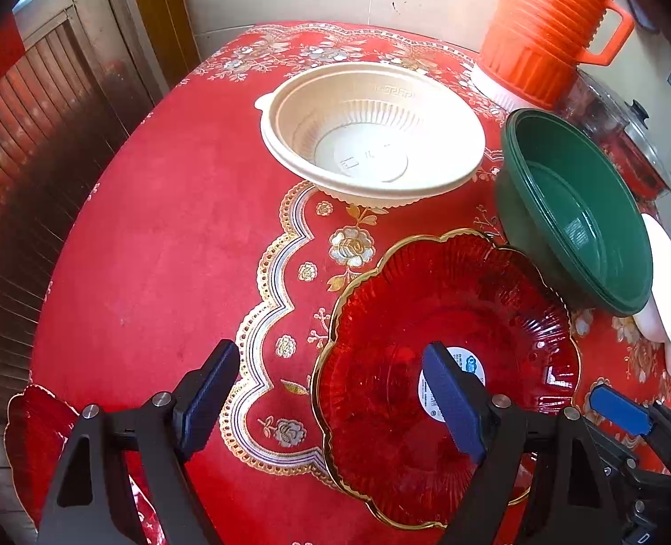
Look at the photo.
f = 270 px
From this vantage point, how far off is the cream plastic bowl at (370, 132)? Answer in a sentence.
=> I'd say 0.203 m.
i need the depth for pixel (358, 479)
Tell me briefly.
=> Roughly 0.096 m.
Find the depth of pixel (182, 429). Answer in a sentence.
=> I'd estimate 0.061 m.
Which of these two is further from the camera: pixel (540, 361), pixel (218, 120)? Answer in a sentence.
=> My answer is pixel (218, 120).
Of the two, pixel (119, 254) and pixel (458, 442), which is closest to the camera? Answer in a sentence.
=> Pixel (458, 442) is closer.
What is the depth value of pixel (417, 96)? Tell me briefly.
=> Maybe 0.182 m.
distance the cream plastic bowl at (370, 132) and pixel (358, 479)
Tell me briefly.
=> 0.233 m or so.
